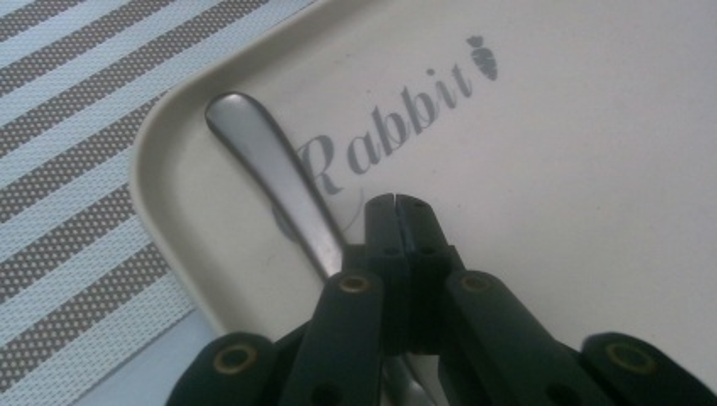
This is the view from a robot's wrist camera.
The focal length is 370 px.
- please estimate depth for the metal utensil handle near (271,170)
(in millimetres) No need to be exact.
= 118
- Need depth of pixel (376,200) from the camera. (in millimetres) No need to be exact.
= 103
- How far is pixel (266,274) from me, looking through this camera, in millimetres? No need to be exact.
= 111
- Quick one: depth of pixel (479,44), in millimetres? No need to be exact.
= 139
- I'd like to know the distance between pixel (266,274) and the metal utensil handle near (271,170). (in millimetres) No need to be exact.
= 33
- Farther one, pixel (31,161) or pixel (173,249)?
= pixel (31,161)
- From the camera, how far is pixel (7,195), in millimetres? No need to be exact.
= 118
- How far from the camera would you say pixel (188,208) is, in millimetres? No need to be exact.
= 115
